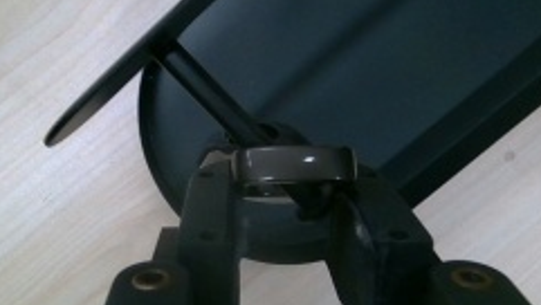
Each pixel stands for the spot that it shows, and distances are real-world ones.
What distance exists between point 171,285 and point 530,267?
0.29 metres

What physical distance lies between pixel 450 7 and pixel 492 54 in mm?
36

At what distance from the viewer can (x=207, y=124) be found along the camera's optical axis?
0.26 meters

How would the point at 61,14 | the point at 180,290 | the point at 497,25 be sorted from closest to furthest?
the point at 180,290 < the point at 61,14 < the point at 497,25

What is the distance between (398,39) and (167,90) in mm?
127

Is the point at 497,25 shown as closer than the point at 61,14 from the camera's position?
No

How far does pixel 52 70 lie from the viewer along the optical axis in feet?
0.82

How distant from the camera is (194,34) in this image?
0.838ft

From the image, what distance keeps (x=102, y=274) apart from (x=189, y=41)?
13.7 cm

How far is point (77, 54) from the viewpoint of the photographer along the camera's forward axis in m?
0.25

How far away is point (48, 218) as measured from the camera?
25.7 cm

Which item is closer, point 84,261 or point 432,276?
point 432,276

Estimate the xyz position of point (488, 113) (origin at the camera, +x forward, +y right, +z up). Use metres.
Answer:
(0.278, 0.120, 0.021)

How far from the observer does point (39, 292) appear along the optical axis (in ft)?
0.86

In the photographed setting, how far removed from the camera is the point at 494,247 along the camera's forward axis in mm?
293

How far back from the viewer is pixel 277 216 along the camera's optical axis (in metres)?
0.27

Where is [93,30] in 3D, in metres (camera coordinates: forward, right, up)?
(0.250, -0.093, 0.064)
